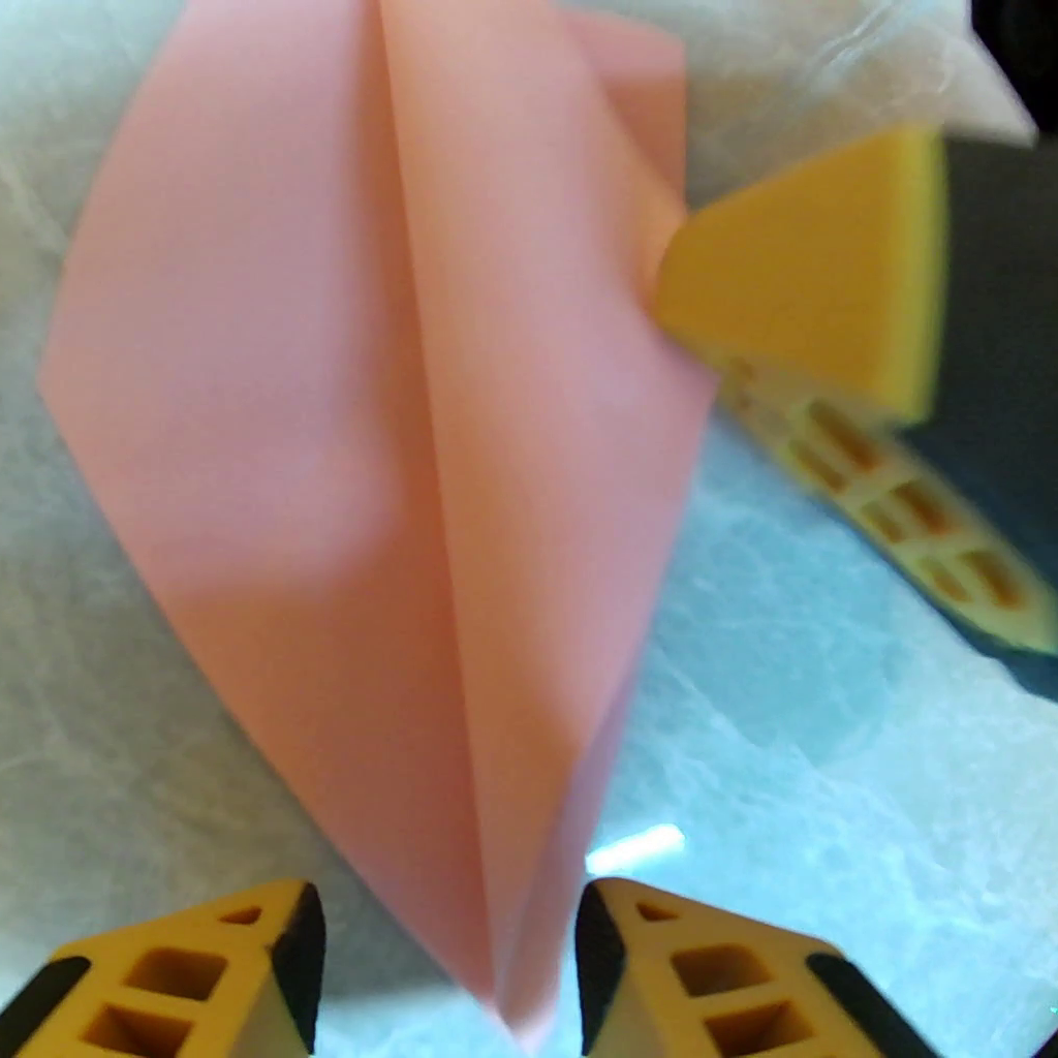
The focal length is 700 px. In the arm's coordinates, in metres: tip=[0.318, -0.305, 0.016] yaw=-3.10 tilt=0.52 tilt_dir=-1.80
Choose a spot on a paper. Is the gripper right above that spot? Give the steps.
Paper: at (370, 402)
Going straight down, the gripper lands at: (385, 855)
Gap right in the picture: about -0.001 m
Gap up in the picture: about 0.068 m
Picture right, in the arm's axes = (cos(yaw), sin(yaw)) = (cos(-3.10), sin(-3.10)) = (-0.999, -0.042)
Picture up, in the arm's axes = (-sin(yaw), cos(yaw)) = (0.042, -0.999)
Move = gap right * picture right + gap up * picture up = -0.001 * (-0.999, -0.042) + 0.068 * (0.042, -0.999) = (0.004, -0.068) m
Goal = tip + move = (0.318, -0.305) + (0.004, -0.068) = (0.322, -0.373) m
Distance to move = sqrt(0.004^2 + (-0.068)^2) = 0.068 m
Lined up (within 0.02 m)? 0.068 >= 0.02, so no
